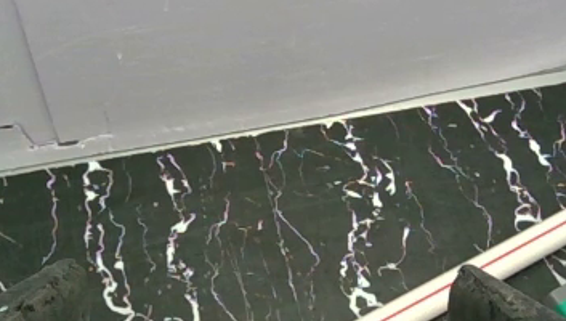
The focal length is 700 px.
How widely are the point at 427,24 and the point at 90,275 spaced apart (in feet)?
1.113

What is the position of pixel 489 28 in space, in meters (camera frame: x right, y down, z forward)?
(0.180, -0.115, 0.611)

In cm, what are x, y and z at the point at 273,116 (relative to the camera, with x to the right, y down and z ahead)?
(-0.9, -3.8, 60.9)

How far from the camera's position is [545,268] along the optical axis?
54.2 cm

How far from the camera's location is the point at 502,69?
2.134ft

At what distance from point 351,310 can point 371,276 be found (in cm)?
3.3

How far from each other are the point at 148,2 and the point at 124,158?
145 millimetres

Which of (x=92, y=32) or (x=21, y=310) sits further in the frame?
(x=92, y=32)

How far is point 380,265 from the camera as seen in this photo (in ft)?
1.760

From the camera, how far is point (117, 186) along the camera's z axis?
22.23 inches

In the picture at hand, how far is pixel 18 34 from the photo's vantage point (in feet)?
1.606

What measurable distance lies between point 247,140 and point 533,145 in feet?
0.822

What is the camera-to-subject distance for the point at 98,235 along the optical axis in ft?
1.767

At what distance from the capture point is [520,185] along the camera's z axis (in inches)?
23.09

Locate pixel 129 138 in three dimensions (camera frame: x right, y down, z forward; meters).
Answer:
(-0.130, -0.018, 0.587)

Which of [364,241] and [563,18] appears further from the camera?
[563,18]

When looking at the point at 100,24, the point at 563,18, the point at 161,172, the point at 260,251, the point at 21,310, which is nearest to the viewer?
the point at 21,310

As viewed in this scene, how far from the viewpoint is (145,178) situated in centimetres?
57.1

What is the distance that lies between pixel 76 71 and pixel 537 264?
388mm

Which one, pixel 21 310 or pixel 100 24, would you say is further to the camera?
pixel 100 24

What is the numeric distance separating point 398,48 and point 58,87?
28.2 cm

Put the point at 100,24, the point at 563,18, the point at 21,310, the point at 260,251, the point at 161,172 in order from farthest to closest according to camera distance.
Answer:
the point at 563,18
the point at 161,172
the point at 260,251
the point at 100,24
the point at 21,310

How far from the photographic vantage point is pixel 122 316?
50.1cm
